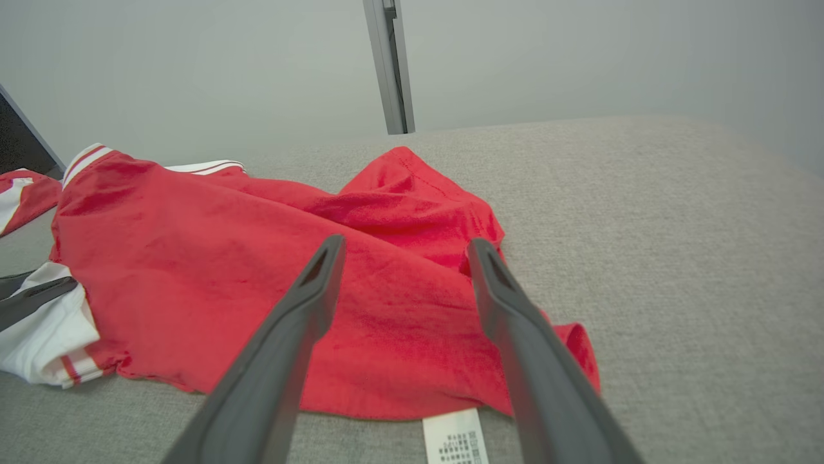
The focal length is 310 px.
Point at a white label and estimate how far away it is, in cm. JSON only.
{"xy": [456, 437], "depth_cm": 13.3}
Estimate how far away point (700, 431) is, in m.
0.123
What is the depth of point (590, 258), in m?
0.198
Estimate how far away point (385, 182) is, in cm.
26.8
